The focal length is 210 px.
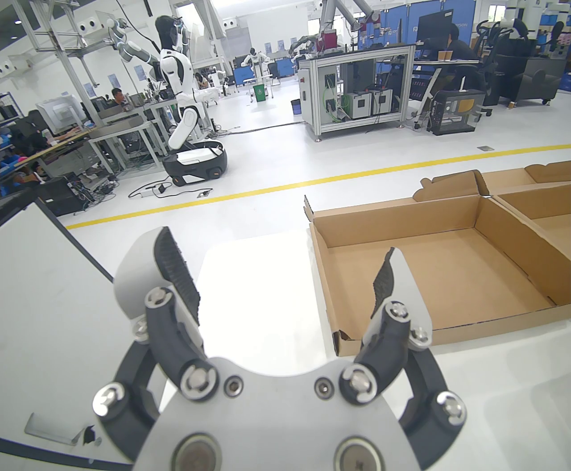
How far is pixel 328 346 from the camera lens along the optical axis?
0.291 m

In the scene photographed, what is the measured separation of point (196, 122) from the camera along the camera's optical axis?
226.8 cm

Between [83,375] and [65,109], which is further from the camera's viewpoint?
[65,109]

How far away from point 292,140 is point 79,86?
320.4cm

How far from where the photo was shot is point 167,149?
3.242 metres

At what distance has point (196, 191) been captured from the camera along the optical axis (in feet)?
7.717

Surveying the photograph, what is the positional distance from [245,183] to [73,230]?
1974mm

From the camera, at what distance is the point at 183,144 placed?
95.31 inches

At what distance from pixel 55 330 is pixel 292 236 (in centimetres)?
49.3

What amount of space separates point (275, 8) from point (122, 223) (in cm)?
593.8

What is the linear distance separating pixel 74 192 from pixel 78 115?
149.4 cm

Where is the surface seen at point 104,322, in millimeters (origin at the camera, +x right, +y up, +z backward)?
(-408, -197, -478)

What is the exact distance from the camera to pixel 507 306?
27.0 centimetres

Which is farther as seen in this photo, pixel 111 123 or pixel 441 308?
pixel 111 123

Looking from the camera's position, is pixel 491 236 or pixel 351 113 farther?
pixel 351 113

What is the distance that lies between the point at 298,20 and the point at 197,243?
6.061m

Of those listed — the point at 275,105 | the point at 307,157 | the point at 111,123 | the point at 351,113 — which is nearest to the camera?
the point at 307,157

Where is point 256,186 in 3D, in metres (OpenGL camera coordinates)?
(-0.224, 0.533, -2.191)

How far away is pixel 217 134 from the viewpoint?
12.672 ft

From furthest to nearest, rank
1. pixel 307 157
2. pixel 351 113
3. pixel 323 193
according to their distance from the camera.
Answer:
pixel 351 113 > pixel 307 157 > pixel 323 193

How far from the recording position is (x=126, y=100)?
3393 millimetres

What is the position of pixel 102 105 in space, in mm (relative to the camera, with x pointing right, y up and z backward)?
(-2960, 2232, -3363)

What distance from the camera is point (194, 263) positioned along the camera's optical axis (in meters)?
1.499
